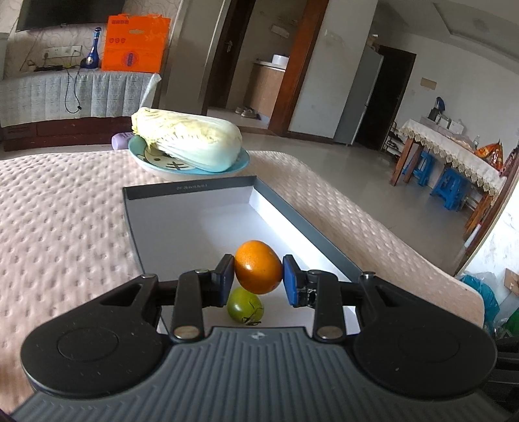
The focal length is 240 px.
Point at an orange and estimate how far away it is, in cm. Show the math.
Position in the image: (258, 268)
Edge pixels: (241, 245), (272, 290)
Span in pixels = sqrt((272 - 241)^2 + (290 - 245)^2) = 55 px
Physical span: about 3.4 cm
Depth = focal length * physical span / span in pixels = 240 * 3.4 / 55 = 14.8 cm
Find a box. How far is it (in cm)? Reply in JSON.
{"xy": [136, 40], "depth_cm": 109.9}
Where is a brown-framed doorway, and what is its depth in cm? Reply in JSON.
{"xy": [308, 27], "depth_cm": 201.8}
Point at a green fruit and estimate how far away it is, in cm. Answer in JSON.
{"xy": [244, 305], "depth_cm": 16.9}
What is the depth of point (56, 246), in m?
0.18
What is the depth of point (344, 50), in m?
2.30
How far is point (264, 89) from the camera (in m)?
3.03
